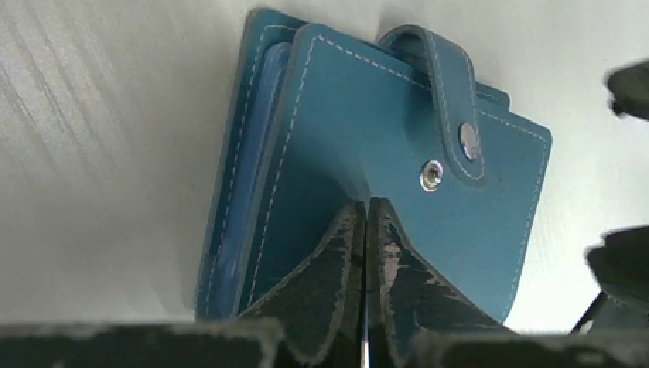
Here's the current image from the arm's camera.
In this image, the spot at pixel x=55, y=136 is behind the spot at pixel x=110, y=344 by roughly 3.4 inches.
The z-distance from the camera to the spot at pixel x=460, y=255 is 7.1 inches.
The spot at pixel x=485, y=210 has a depth from the camera of 7.1 inches.
